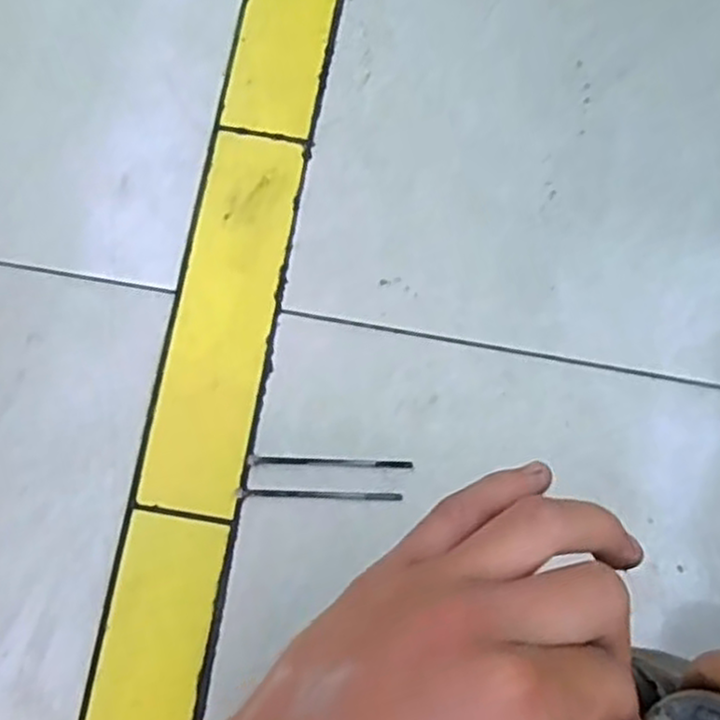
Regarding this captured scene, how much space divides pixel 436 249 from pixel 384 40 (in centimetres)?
18.1

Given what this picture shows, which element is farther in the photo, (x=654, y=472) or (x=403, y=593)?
(x=654, y=472)

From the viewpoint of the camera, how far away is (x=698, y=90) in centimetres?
59.7

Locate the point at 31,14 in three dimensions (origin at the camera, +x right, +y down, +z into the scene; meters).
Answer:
(-0.278, -0.292, 0.623)

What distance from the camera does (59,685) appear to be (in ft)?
1.70

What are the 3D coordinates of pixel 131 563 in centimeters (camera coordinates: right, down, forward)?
(-16.5, 14.8, 53.4)

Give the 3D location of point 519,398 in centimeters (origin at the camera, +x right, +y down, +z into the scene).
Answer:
(12.0, 2.9, 55.4)

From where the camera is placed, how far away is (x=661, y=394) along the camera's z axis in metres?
0.56

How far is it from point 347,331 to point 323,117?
0.582ft

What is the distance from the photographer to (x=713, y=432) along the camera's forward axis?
560 millimetres

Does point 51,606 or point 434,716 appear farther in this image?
point 51,606

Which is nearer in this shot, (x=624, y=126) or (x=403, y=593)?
(x=403, y=593)

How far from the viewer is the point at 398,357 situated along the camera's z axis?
1.852ft

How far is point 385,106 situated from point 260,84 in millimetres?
104

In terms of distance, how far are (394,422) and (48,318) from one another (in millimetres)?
275

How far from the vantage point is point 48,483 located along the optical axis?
1.777ft

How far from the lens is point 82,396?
0.55m

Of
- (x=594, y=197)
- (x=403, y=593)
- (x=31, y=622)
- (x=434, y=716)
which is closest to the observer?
(x=434, y=716)

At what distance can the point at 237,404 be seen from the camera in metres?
0.56

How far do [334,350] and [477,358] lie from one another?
0.360 ft

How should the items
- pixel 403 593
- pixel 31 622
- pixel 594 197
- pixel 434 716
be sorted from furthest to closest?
pixel 594 197 → pixel 31 622 → pixel 403 593 → pixel 434 716

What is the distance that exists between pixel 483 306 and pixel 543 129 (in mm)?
155

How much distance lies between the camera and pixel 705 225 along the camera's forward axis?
1.909ft
